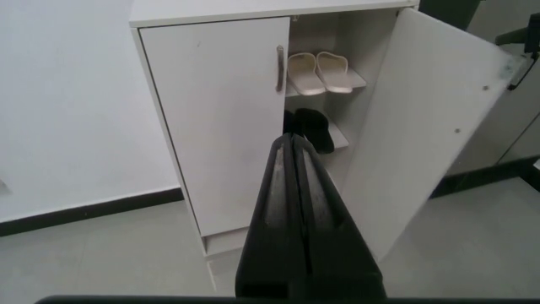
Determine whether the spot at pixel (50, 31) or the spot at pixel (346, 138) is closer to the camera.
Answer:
The spot at pixel (50, 31)
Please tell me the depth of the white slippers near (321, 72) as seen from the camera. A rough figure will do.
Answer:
Roughly 64 cm
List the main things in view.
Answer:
Cabinet, slippers, gripper, wall, baseboard, floor
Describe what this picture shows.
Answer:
A dark gripper points toward a white cabinet with its right door open, revealing pale and black slippers on the shelves inside.
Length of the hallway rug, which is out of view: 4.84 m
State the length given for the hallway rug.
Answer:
4.84 m
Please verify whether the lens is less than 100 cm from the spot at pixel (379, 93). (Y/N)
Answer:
Y
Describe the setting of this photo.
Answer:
It is an indoor space with a light grey floor and a white wall with a dark baseboard.
